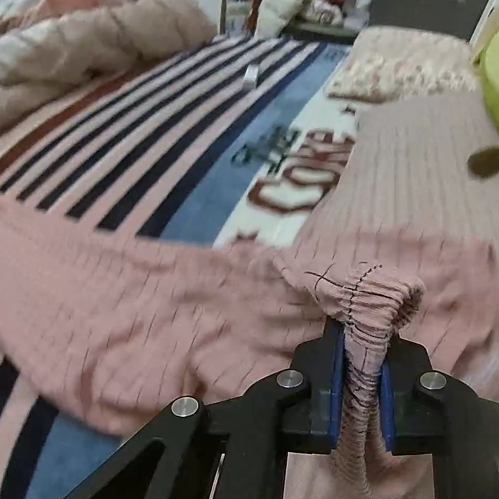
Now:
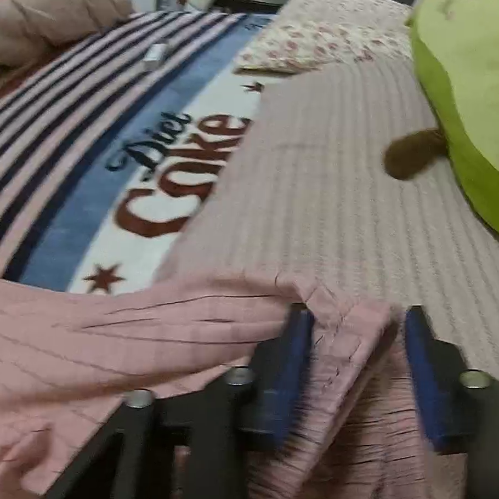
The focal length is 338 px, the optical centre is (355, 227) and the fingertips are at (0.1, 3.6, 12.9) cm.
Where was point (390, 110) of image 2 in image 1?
[467, 131]
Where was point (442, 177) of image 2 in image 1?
out of view
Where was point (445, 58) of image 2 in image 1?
out of view
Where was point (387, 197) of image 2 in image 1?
[472, 189]
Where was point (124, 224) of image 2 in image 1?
[258, 206]
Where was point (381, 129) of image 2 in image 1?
[463, 144]
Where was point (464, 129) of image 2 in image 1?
out of view
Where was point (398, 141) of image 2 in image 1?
[476, 152]
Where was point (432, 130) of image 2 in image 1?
out of view
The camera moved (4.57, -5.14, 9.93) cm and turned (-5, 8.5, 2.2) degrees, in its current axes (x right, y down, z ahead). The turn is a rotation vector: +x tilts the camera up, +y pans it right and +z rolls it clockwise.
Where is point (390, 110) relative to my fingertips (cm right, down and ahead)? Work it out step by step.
In image 1: (467, 131)
Lens distortion: too large to triangulate
Depth ≈ 31.0 cm
Right of the camera ≈ 3.4 cm
Down from the camera ≈ -11.3 cm
Offset = (right, down, depth) - fingertips = (3.4, -11.3, 31.0) - (0.1, 3.6, 12.9) = (3.3, -14.9, 18.1) cm
Between the fingers? no
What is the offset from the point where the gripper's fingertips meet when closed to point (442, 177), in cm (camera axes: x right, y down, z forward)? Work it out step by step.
In image 1: out of view, so can't triangulate
Depth ≈ 27.3 cm
Right of the camera ≈ 7.3 cm
Down from the camera ≈ -4.2 cm
Offset = (right, down, depth) - fingertips = (7.3, -4.2, 27.3) - (0.1, 3.6, 12.9) = (7.2, -7.8, 14.4) cm
Between the fingers? no
